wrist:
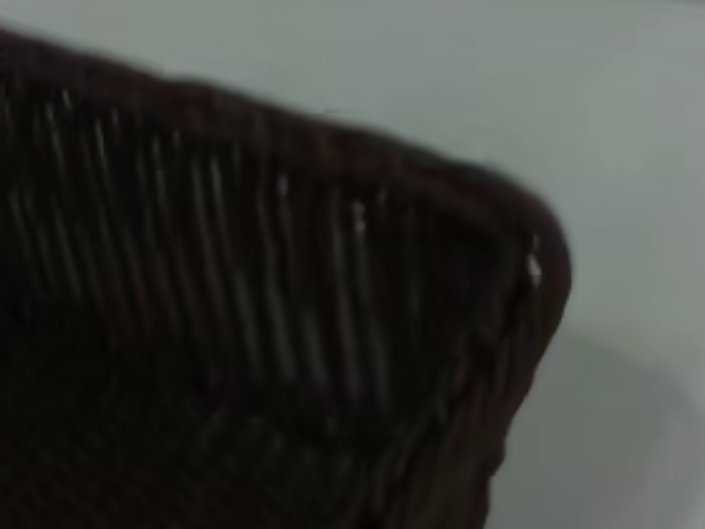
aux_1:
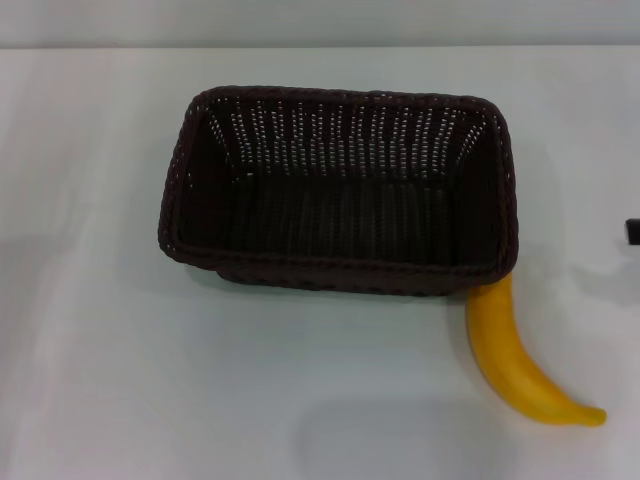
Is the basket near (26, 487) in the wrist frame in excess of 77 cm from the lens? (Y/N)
N.
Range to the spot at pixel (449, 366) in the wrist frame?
31.1 cm.
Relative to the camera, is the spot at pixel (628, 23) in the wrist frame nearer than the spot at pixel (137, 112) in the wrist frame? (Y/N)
N.
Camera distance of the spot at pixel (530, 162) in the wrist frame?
50.7 cm.
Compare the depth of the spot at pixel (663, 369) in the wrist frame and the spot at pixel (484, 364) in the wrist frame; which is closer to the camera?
The spot at pixel (484, 364) in the wrist frame.
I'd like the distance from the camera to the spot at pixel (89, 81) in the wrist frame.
40.1 cm.
